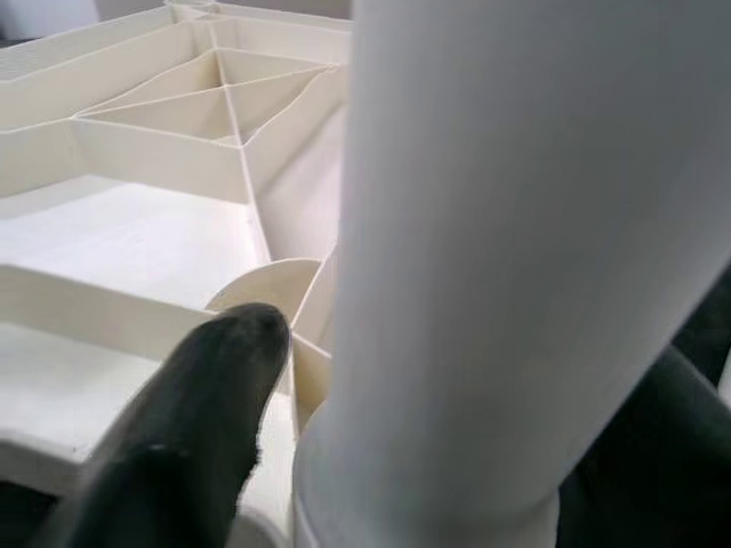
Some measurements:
At what distance from the camera does point (460,147) appear in cm? Just the number.
=> 4.3
Who's farther from the camera here, point (557,137) or point (66,388)?
=> point (66,388)
What's the length of the vector from point (557,137) to point (400,35) in cm? Just the number.
=> 1.7
In this picture, how far from the camera is point (400,35) in cm? Just the number.
=> 4.1
Let me know the depth of point (495,297). Answer in cm. Just the number.
=> 4.9
Tell me the distance from the viewpoint to point (82,330). Answer in cm. Just the number.
=> 16.6
